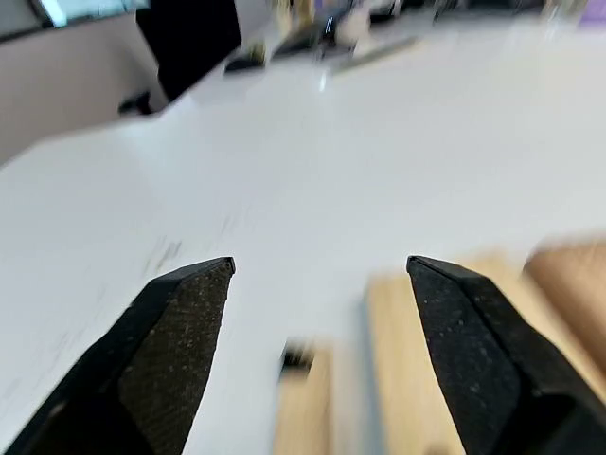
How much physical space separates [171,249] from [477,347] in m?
0.254

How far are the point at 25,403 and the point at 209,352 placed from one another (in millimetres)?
188

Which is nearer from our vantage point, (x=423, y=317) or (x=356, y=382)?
(x=423, y=317)

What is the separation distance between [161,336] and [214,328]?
2.6cm

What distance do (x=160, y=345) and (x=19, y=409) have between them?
20.2 centimetres

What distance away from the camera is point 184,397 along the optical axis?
6.8 cm

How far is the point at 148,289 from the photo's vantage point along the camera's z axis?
6.9 cm

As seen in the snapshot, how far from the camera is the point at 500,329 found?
0.188 ft

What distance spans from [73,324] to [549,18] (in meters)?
0.869

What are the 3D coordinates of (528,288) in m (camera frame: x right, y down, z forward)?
(0.116, 0.023, 0.153)

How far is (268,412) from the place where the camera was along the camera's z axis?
140 mm

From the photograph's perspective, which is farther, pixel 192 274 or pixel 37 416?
pixel 192 274

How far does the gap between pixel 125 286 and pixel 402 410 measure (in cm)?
22.4

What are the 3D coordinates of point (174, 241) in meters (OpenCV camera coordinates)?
(-0.126, -0.004, 0.266)

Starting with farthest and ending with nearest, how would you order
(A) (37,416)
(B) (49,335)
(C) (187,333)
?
(B) (49,335)
(C) (187,333)
(A) (37,416)

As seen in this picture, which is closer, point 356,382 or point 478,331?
point 478,331

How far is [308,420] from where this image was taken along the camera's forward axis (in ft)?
0.441

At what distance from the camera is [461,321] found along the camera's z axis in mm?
67

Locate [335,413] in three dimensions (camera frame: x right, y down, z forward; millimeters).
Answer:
(12, 78, 134)

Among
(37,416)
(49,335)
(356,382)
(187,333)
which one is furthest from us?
(49,335)

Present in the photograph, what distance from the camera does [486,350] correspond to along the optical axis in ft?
0.191

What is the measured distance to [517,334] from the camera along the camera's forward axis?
0.056 metres

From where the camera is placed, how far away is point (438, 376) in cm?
7.9
